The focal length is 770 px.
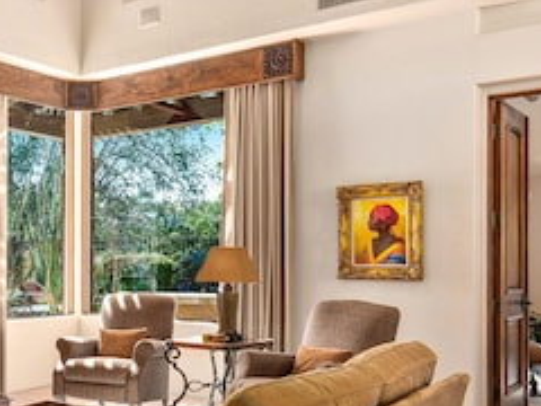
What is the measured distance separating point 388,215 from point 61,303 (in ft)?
11.1

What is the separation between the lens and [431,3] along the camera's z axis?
6.00 metres

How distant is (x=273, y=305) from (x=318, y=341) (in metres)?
1.13

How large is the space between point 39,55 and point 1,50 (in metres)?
0.48

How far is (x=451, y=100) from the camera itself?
20.5ft

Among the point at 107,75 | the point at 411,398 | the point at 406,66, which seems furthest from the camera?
the point at 107,75

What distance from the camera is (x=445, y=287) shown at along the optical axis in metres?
6.24

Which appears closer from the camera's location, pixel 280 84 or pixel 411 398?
pixel 411 398

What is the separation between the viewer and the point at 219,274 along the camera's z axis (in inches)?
237

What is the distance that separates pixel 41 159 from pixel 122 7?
5.56 feet

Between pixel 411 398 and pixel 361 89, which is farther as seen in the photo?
pixel 361 89

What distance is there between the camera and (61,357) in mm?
6151

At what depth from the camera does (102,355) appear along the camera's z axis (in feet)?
20.5

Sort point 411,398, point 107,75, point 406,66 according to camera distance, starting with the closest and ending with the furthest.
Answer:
1. point 411,398
2. point 406,66
3. point 107,75

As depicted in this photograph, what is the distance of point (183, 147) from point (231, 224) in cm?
105

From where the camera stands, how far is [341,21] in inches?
249

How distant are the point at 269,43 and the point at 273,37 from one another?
17 cm

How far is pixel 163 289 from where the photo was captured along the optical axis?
7755 millimetres

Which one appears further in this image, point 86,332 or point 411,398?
point 86,332

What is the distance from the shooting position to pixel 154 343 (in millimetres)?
5955

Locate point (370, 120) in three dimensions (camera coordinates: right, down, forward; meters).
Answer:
(0.76, -0.66, 6.57)

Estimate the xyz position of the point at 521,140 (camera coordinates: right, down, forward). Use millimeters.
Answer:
(2000, -502, 7013)

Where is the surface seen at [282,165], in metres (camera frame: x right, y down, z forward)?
(0.08, -0.32, 6.83)
